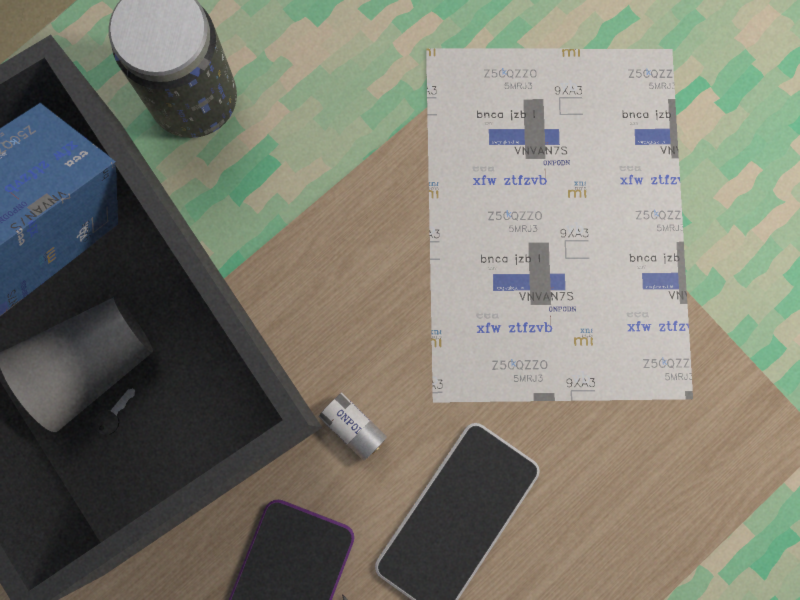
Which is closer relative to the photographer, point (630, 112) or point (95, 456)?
point (95, 456)

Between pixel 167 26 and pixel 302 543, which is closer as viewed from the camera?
pixel 167 26

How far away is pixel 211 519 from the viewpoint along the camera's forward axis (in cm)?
71.4

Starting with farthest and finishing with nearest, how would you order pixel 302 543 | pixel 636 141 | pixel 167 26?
pixel 636 141
pixel 302 543
pixel 167 26

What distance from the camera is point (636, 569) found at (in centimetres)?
72.0

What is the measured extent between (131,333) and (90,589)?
0.204 metres

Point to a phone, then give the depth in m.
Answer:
[457, 517], 0.713 m

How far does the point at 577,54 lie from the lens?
2.559 ft

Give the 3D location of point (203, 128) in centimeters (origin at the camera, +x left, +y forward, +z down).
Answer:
(15.8, 73.8, -13.8)

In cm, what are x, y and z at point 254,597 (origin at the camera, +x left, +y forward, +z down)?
(11.1, 69.9, 22.6)

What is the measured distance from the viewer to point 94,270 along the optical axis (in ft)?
2.416

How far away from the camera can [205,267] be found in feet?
1.903

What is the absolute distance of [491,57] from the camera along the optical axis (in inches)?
30.59

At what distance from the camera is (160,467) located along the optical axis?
716 millimetres

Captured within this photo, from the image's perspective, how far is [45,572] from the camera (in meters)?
0.578

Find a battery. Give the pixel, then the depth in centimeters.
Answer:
(352, 426), 70.3 centimeters

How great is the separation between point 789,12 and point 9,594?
75.0cm

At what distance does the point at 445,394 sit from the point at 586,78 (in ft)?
0.959

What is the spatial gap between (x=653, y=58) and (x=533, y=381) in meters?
0.295
